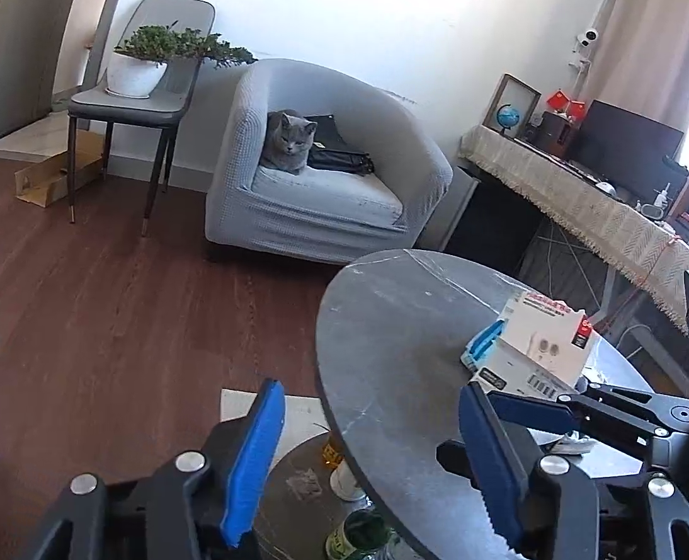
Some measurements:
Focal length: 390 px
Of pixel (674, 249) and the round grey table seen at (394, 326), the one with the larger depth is pixel (674, 249).
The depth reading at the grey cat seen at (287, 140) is 0.99 metres.
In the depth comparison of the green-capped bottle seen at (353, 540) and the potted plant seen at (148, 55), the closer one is the green-capped bottle.
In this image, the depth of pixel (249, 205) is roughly 1.08 metres.
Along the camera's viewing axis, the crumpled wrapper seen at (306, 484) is 0.57 metres out.
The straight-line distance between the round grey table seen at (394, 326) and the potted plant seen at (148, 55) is 1.14 metres.
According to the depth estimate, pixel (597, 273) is 1.42 metres from the camera.
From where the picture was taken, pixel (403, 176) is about 1.25 metres away.
